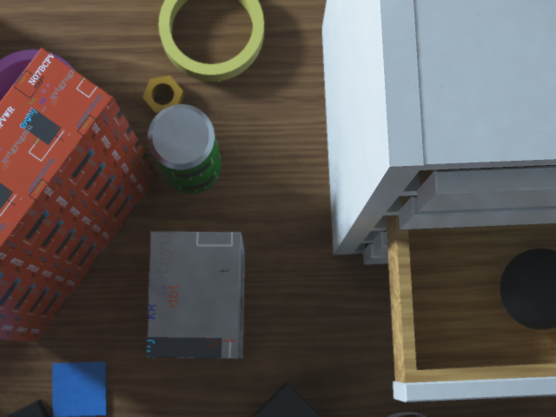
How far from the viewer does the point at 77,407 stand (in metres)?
0.952

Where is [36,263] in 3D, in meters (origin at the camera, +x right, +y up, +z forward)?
(-0.175, -0.040, 0.788)

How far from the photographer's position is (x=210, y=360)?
3.161 feet

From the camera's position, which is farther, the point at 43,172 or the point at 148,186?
the point at 148,186

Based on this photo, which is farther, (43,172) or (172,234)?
(172,234)

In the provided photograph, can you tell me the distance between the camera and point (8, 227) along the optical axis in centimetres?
68.2

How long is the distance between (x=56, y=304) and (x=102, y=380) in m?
0.080

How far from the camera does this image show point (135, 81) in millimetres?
998

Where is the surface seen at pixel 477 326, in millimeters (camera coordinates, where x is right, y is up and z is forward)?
(143, -85, 777)

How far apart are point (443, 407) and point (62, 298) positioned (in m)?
0.349

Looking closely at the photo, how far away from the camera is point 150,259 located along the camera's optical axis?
0.825 meters

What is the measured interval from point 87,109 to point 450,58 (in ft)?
0.850

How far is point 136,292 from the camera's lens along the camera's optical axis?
97.1cm

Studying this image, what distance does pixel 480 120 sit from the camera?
535 millimetres

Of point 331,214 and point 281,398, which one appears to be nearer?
point 281,398

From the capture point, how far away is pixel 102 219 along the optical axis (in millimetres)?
893

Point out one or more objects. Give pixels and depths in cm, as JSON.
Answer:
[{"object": "nut", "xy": [158, 85], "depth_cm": 98.5}]

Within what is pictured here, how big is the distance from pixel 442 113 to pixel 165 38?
49.2 centimetres
